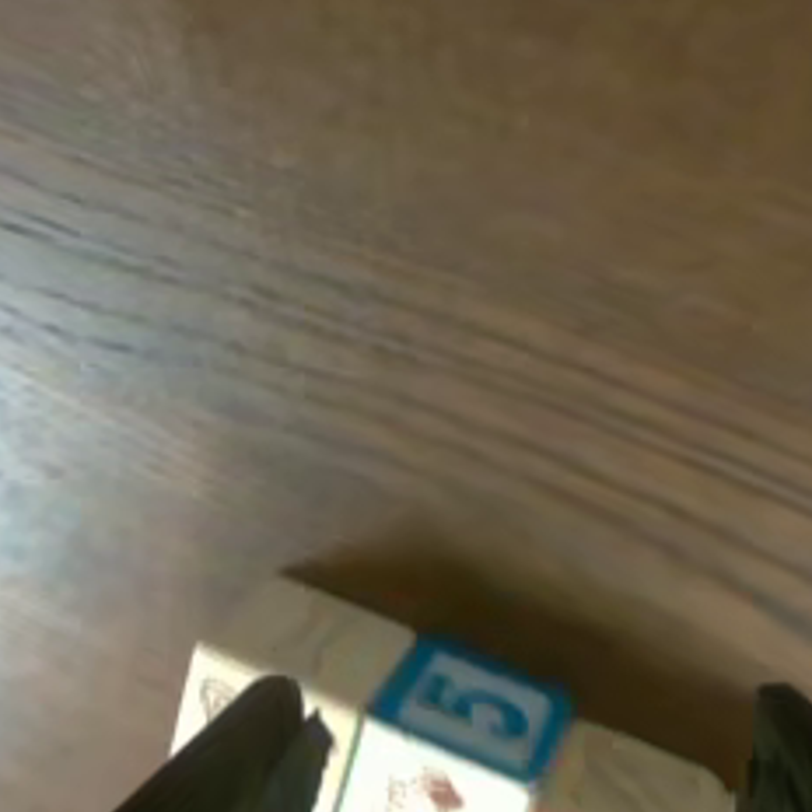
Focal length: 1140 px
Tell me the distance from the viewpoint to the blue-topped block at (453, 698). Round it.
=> Roughly 0.20 m from the viewpoint.
